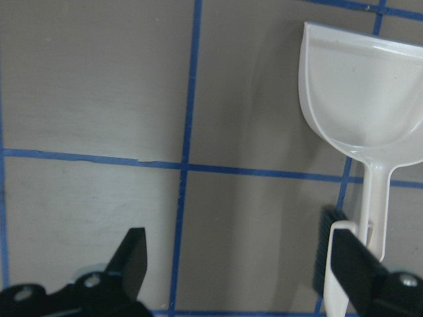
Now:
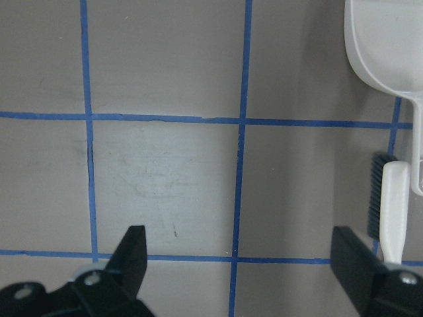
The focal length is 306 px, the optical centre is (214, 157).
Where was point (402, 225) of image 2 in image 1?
hidden
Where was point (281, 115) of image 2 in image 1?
[228, 163]
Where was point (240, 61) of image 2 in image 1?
[185, 102]
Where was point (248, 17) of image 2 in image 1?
[196, 54]
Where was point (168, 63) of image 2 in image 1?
[100, 97]
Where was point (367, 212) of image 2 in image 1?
[312, 266]
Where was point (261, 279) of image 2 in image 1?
out of view
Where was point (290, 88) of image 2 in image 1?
[238, 135]
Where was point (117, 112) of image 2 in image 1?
[37, 149]
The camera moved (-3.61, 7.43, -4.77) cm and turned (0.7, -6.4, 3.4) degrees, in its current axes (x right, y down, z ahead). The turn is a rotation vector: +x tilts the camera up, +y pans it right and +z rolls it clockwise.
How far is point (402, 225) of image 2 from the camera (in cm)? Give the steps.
Match in image 1: hidden, so can't triangulate
Depth: about 44.6 cm
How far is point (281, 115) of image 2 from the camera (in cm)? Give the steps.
Match in image 1: (228, 163)
Lens distortion: small
With the camera's turn undone = (228, 163) rotated by (-0.7, 6.4, -3.4) degrees = (263, 165)
Disparity in y = 165 - 115 = 50 px
Pixels from centre = 165 - 157 = 8 px
Depth = (focal length * move down - pixels from centre * move ahead) / disparity = (306 * 7.43 - 8 * (-4.77)) / 50 = (2273.58 - (-38.16)) / 50 = 2311.74 / 50 = 46.2 cm
